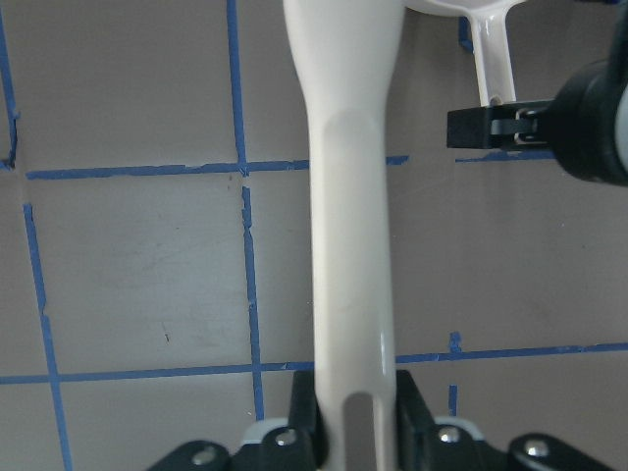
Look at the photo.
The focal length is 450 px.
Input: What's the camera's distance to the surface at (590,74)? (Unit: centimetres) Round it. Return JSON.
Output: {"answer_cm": 25}
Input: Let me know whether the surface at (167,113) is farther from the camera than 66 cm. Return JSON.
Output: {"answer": false}
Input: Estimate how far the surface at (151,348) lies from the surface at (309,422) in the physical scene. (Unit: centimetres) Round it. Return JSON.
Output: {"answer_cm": 46}
